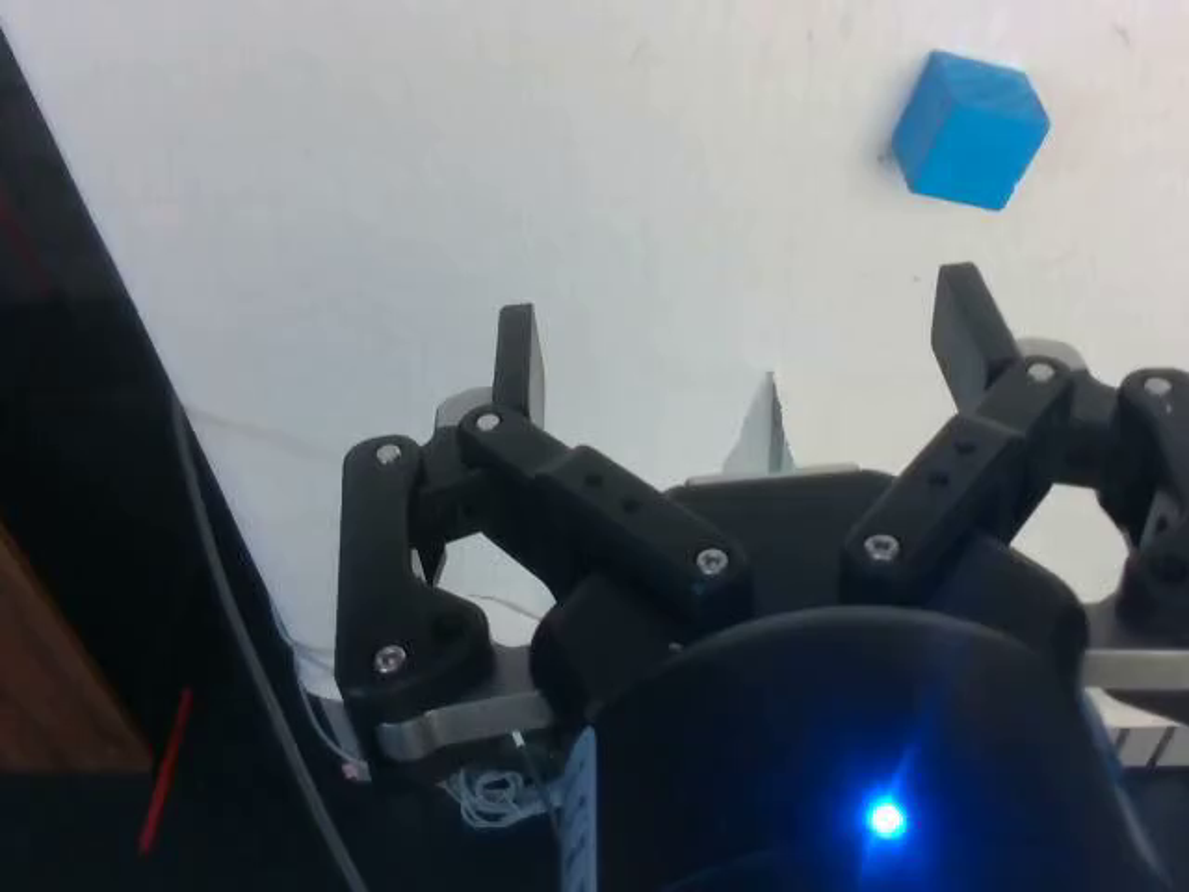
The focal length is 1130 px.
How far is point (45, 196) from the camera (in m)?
1.414
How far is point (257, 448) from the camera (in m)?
0.749
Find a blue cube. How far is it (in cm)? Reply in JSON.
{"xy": [970, 127], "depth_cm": 51.5}
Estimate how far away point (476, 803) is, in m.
1.068
